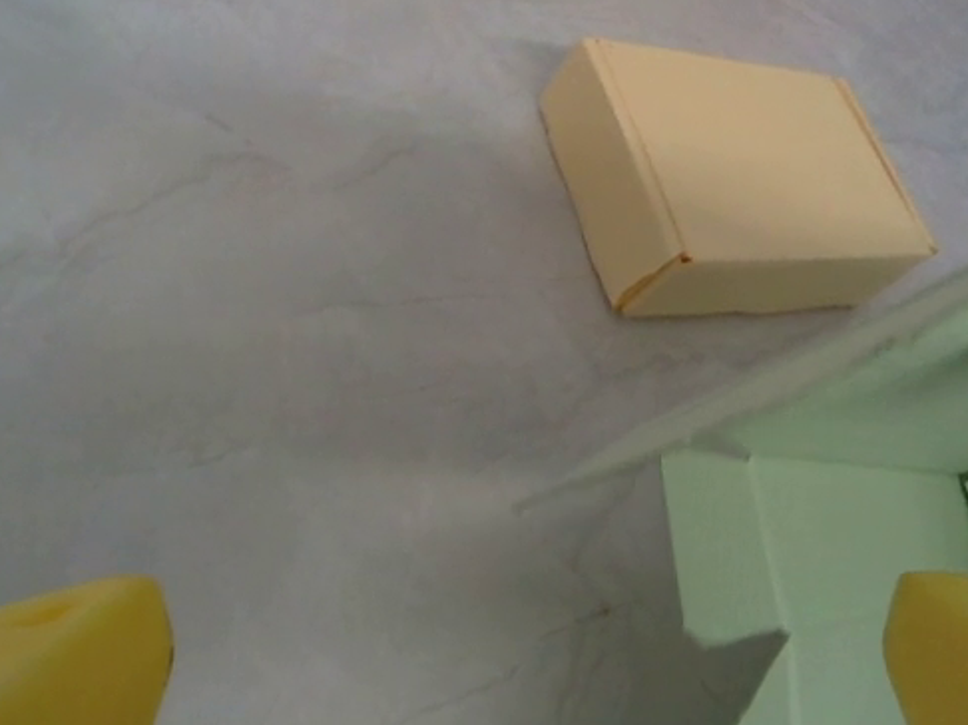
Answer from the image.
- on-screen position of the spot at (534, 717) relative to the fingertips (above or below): below
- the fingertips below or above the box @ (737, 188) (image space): below
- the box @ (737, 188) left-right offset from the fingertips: right by 8 centimeters
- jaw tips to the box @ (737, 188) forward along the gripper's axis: 22 centimeters
